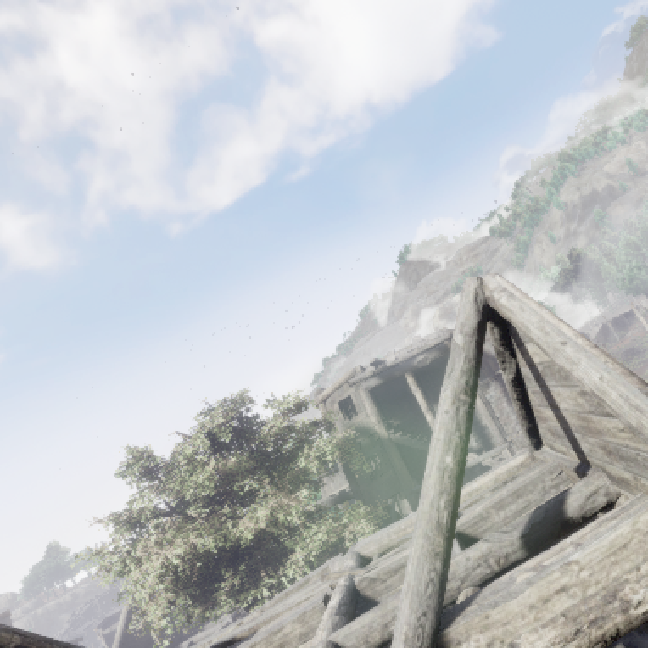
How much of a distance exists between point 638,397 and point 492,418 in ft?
68.3

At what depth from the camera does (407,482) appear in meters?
25.1

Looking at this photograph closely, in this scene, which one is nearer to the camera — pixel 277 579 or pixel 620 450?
pixel 620 450

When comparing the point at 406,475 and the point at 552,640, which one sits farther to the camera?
the point at 406,475

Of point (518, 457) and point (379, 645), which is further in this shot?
point (518, 457)

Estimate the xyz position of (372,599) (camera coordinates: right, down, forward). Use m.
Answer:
(0.91, 4.57, 9.87)

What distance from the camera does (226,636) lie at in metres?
11.7

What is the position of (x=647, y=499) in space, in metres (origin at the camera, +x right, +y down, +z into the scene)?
(3.53, 1.88, 5.82)

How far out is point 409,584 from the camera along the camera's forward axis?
6.03 m

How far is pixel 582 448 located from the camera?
7806mm

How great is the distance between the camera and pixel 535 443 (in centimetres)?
1111

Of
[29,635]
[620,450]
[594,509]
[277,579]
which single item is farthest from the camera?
[277,579]

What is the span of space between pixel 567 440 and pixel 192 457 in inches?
626

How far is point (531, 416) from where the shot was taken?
10349 mm

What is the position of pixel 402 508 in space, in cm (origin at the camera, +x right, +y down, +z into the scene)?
(507, 1093, 3445)

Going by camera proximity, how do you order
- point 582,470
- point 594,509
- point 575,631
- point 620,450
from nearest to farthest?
point 575,631 → point 620,450 → point 594,509 → point 582,470

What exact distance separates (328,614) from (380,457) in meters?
17.3

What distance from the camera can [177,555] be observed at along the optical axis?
1912 cm

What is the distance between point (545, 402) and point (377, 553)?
5.25m

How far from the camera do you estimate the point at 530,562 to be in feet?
20.2

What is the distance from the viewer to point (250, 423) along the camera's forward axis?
74.3 feet

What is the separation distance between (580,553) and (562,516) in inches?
65.5

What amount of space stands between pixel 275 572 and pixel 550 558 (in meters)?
14.7
